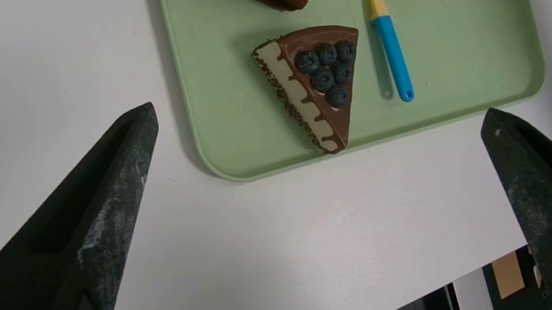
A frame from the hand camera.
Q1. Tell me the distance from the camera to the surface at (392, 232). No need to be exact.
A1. ~38 centimeters

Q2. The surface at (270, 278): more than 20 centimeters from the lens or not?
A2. yes

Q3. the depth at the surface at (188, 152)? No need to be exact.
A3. ~31 centimeters

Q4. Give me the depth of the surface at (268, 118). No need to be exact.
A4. ~34 centimeters

